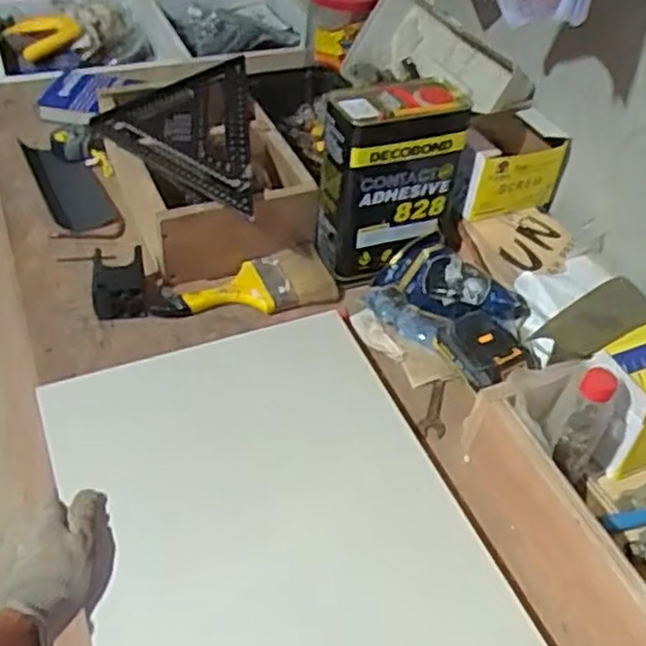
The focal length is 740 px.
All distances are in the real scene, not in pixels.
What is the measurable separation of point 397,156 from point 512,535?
17.76 inches

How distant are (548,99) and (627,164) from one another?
16.7 cm

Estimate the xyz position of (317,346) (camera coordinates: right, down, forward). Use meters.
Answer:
(-0.007, 0.028, 0.901)

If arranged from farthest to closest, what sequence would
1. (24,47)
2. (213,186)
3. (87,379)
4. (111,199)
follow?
(24,47) > (111,199) > (213,186) > (87,379)

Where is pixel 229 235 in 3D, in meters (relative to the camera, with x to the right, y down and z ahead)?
(-0.121, -0.113, 0.962)

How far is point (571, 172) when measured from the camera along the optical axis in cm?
100.2

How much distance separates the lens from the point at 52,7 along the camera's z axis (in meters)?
1.550

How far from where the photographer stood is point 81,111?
1.219m

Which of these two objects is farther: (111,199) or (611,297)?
(111,199)

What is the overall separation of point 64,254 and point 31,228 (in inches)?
2.09

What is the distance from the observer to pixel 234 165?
0.966 m

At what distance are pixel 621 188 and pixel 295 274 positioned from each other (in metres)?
0.431

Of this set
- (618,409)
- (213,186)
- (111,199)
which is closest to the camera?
(618,409)

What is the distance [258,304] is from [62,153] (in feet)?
1.465

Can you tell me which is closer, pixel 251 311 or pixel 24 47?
pixel 251 311

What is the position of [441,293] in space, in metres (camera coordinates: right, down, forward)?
(0.152, -0.038, 0.944)

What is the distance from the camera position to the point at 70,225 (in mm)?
1088

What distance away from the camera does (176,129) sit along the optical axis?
102.5 cm

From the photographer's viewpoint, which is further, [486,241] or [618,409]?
[486,241]

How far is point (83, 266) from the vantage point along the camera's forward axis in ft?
3.242

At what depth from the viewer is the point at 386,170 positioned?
2.962 ft

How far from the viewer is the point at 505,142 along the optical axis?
107.0 cm

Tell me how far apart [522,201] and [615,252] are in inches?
5.63
